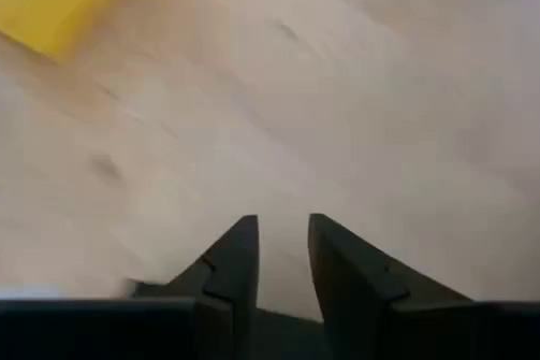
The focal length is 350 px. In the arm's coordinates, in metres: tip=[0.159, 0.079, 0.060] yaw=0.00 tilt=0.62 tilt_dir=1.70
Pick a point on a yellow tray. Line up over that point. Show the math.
Yellow tray: pixel (49, 1)
Where the gripper would land: (282, 239)
Gap right in the image ≈ -0.138 m
Gap up in the image ≈ 0.142 m
Image right, in the arm's axes = (cos(yaw), sin(yaw)) = (cos(0.00), sin(0.00)) = (1.000, 0.000)
Image up, in the arm's axes = (-sin(yaw), cos(yaw)) = (0.000, 1.000)
Move = gap right × image right + gap up × image up = -0.138 × (1.000, 0.000) + 0.142 × (0.000, 1.000) = (-0.138, 0.142) m
New position = tip + move = (0.159, 0.079) + (-0.138, 0.142) = (0.021, 0.221) m
Distance to move = √((-0.138)² + 0.142²) = 0.198 m
Already lined up (within 0.02 m)? 0.198 ≥ 0.02, so no
